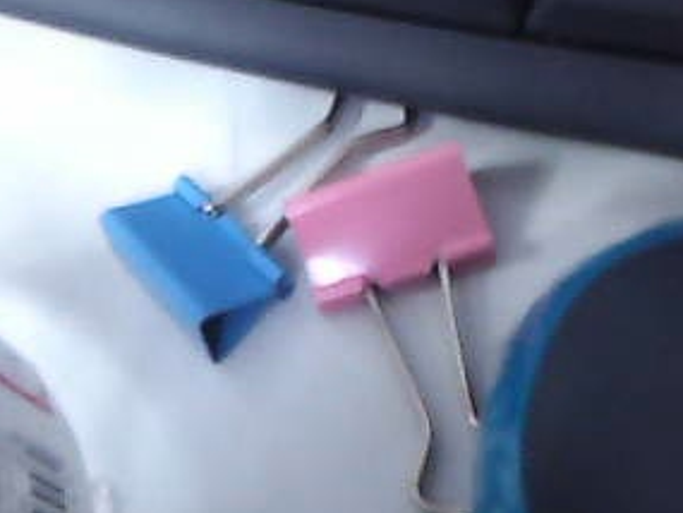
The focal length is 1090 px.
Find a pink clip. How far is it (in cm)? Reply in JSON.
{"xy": [382, 228], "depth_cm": 14.8}
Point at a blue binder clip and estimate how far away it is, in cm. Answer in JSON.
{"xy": [185, 240], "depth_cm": 15.6}
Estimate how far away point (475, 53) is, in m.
0.15
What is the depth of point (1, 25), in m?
0.20
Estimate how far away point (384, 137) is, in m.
0.16
